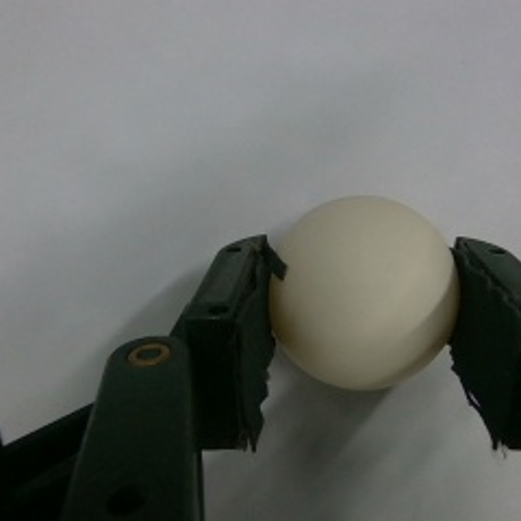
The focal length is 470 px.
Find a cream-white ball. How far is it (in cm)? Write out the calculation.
Position in the image: (363, 294)
Edges: (272, 293), (456, 293)
Size in the image = 456 - 272 = 184 px
Physical size ≈ 3.2 cm
Depth = focal length * physical size / size in the image = 470 * 3.2 / 184 = 8.2 cm
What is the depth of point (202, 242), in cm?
12.5
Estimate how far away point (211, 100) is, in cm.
13.9
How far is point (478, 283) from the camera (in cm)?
7.7
